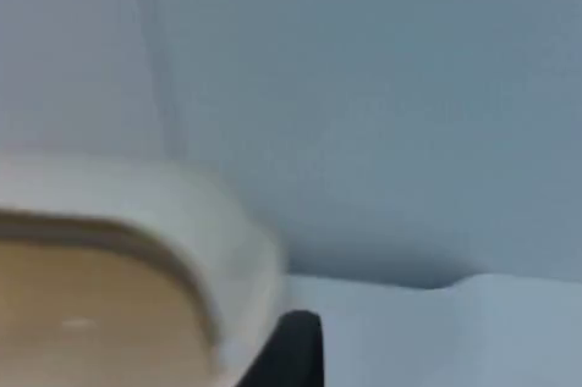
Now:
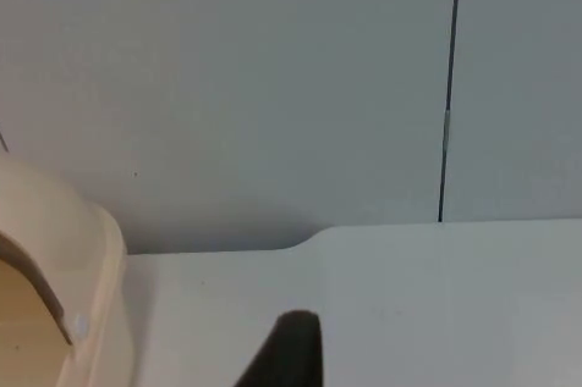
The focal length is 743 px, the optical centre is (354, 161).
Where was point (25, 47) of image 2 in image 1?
[211, 50]
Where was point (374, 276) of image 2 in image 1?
[532, 336]
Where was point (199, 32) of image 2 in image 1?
[388, 54]
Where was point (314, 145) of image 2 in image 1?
[486, 185]
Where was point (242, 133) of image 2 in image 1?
[411, 163]
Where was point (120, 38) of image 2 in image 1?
[306, 52]
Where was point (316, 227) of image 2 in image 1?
[470, 270]
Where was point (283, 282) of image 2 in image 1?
[431, 326]
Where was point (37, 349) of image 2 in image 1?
[179, 357]
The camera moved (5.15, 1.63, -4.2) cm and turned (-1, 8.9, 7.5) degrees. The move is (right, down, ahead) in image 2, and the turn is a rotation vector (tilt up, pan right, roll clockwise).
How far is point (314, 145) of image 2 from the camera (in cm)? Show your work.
Match in image 1: (486, 185)
Lens distortion: small
Without the rotation = (486, 185) rotated by (1, -8.9, -7.5) degrees = (371, 162)
Disparity in x = 371 - 314 = 57 px
Pixels from centre = 371 - 354 = 17 px
Depth = (focal length * move right - pixels from centre * move ahead) / disparity = (743 * 5.15 - 17 * (-4.2)) / 57 = (3826.45 - (-71.4)) / 57 = 3897.85 / 57 = 68.4 cm
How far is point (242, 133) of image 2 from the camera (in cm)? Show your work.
Match in image 1: (411, 163)
Lens distortion: small
Without the rotation = (411, 163) rotated by (1, -8.9, -7.5) degrees = (295, 150)
Disparity in x = 295 - 242 = 53 px
Pixels from centre = 295 - 354 = -59 px
Depth = (focal length * move right - pixels from centre * move ahead) / disparity = (743 * 5.15 - (-59) * (-4.2)) / 53 = (3826.45 - 247.8) / 53 = 3578.65 / 53 = 67.5 cm
